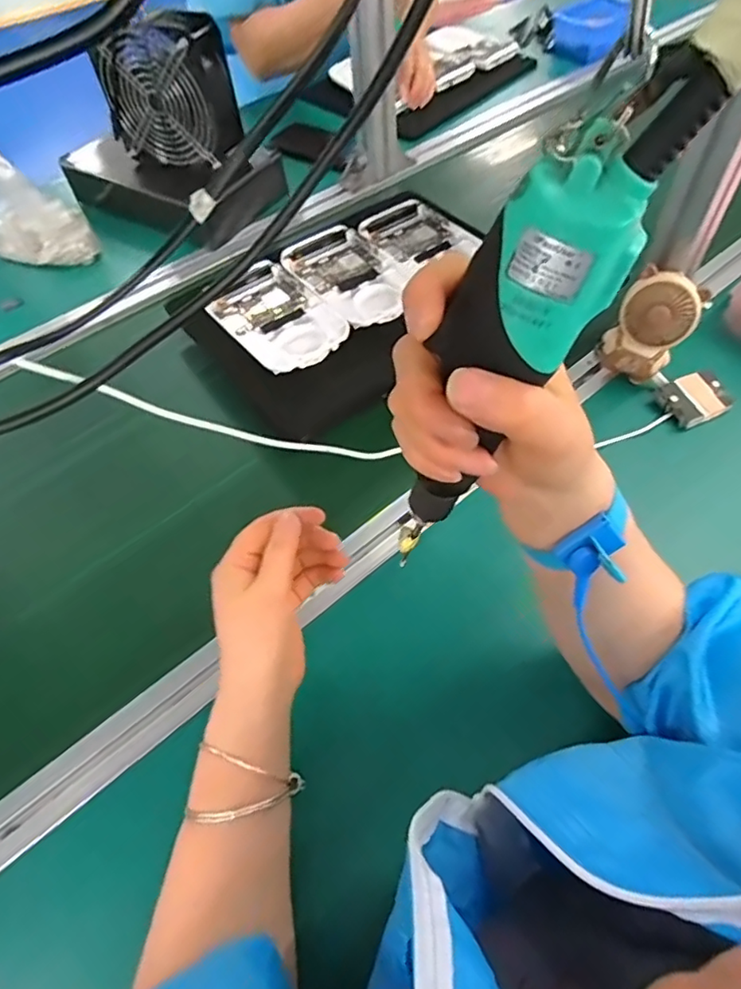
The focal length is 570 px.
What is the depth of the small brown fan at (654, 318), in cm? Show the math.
Opposite edges: (682, 273), (615, 373)
Real span ~ 11.8 cm
Span in pixels = sqrt((682 - 615)**2 + (373 - 273)**2) = 120 px
Distance = focal length * real span / span in pixels = 570 * 11.8 / 120 = 56.0 cm
